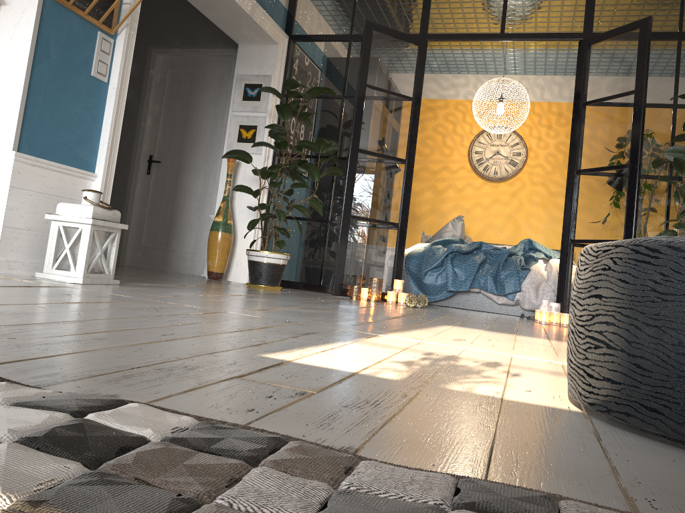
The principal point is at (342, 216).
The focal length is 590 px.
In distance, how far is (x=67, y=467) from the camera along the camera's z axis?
515 millimetres

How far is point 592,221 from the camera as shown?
14.7ft

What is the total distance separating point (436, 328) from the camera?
2821 millimetres

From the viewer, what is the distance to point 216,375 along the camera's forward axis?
1085mm

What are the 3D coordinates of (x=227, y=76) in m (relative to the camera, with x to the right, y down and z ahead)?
(-1.18, -1.43, 6.04)

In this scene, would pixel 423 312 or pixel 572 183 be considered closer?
pixel 423 312

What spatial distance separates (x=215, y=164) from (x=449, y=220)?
10.5 ft

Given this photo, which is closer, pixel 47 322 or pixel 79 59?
pixel 47 322

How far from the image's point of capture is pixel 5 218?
2.84m

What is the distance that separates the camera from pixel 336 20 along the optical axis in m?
5.53

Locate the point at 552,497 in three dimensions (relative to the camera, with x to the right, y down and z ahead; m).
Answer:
(0.22, 0.29, 0.61)

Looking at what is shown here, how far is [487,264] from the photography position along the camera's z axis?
17.7ft

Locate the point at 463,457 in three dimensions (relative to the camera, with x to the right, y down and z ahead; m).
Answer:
(0.16, 0.31, 0.77)

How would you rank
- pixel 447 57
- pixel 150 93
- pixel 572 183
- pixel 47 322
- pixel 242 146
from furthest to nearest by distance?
pixel 447 57
pixel 150 93
pixel 242 146
pixel 572 183
pixel 47 322

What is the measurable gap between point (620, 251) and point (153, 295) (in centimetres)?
216

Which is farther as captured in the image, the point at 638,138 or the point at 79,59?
the point at 638,138

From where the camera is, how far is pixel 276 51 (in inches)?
216

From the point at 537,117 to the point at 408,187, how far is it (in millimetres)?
3203

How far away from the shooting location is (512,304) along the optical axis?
515cm

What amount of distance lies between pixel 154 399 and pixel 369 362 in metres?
0.71

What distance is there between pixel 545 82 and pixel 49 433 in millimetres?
7728

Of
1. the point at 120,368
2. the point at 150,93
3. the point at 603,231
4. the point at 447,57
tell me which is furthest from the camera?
the point at 447,57

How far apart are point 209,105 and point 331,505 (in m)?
5.90
